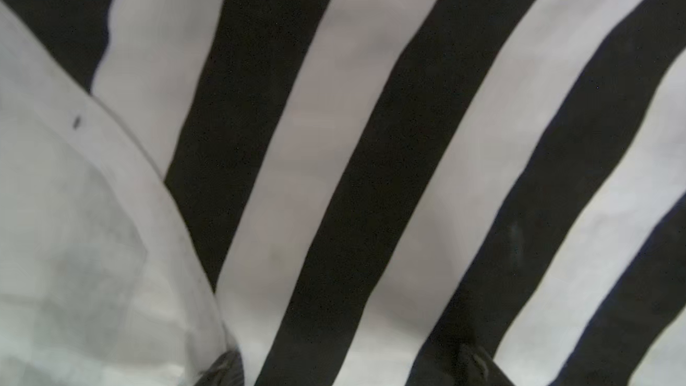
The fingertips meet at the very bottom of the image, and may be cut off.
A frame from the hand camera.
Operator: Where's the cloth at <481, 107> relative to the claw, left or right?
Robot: right
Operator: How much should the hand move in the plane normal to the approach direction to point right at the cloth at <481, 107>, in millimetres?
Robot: right by 32, up by 64
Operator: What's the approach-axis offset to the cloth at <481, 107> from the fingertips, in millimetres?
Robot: 22
